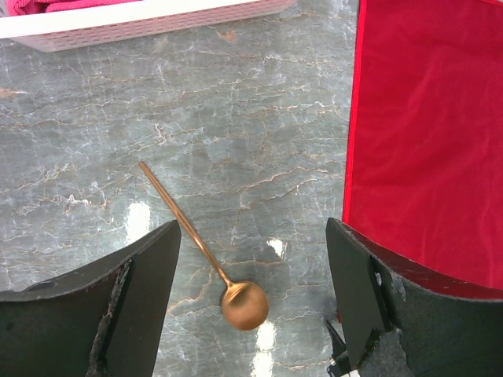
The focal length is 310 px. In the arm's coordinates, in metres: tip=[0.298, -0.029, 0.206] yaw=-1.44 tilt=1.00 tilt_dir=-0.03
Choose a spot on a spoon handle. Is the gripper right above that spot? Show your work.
Spoon handle: at (161, 190)
Where the gripper would land: (213, 224)
Gap right in the picture ≈ -0.056 m
Gap up in the picture ≈ 0.036 m
Picture right, in the arm's axes = (cos(yaw), sin(yaw)) = (cos(-1.44), sin(-1.44)) = (0.130, -0.991)
Picture up, in the arm's axes = (-sin(yaw), cos(yaw)) = (0.991, 0.130)
Move = gap right * picture right + gap up * picture up = -0.056 * (0.130, -0.991) + 0.036 * (0.991, 0.130) = (0.028, 0.060) m
Goal = tip + move = (0.298, -0.029) + (0.028, 0.060) = (0.326, 0.031) m
Length of the move = sqrt(0.028^2 + 0.060^2) = 0.066 m
Lined up (within 0.02 m)? 0.066 >= 0.02, so no
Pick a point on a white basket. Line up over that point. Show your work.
White basket: at (79, 27)
Where the gripper would land: (213, 224)
Gap right in the picture ≈ -0.111 m
Gap up in the picture ≈ 0.147 m
Picture right, in the arm's axes = (cos(yaw), sin(yaw)) = (cos(-1.44), sin(-1.44)) = (0.130, -0.991)
Picture up, in the arm's axes = (-sin(yaw), cos(yaw)) = (0.991, 0.130)
Move = gap right * picture right + gap up * picture up = -0.111 * (0.130, -0.991) + 0.147 * (0.991, 0.130) = (0.131, 0.129) m
Goal = tip + move = (0.298, -0.029) + (0.131, 0.129) = (0.429, 0.100) m
Length of the move = sqrt(0.131^2 + 0.129^2) = 0.184 m
Lined up before the move (within 0.02 m)? 0.184 >= 0.02, so no
